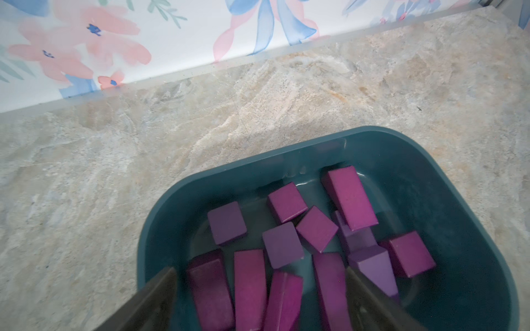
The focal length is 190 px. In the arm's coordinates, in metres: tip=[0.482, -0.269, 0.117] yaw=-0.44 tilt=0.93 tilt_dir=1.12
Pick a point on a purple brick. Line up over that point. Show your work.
Purple brick: at (207, 276)
Spot straight below the gripper: (260, 270)
Error right in the picture ≈ -0.047 m
Error up in the picture ≈ -0.004 m
Picture right, in the arm's axes = (cos(yaw), sin(yaw)) = (cos(-0.44), sin(-0.44)) = (0.905, -0.426)
Picture up, in the arm's axes = (-sin(yaw), cos(yaw)) = (0.426, 0.905)
Move = error right × picture right + error up × picture up = -0.047 × (0.905, -0.426) + (-0.004) × (0.426, 0.905) = (-0.044, 0.016) m
New position = tip + move = (0.482, -0.269) + (-0.044, 0.016) = (0.438, -0.253) m
Length of the move = √((-0.044)² + 0.016²) = 0.047 m
Lined up before moving (within 0.02 m)? 0.047 ≥ 0.02, so no
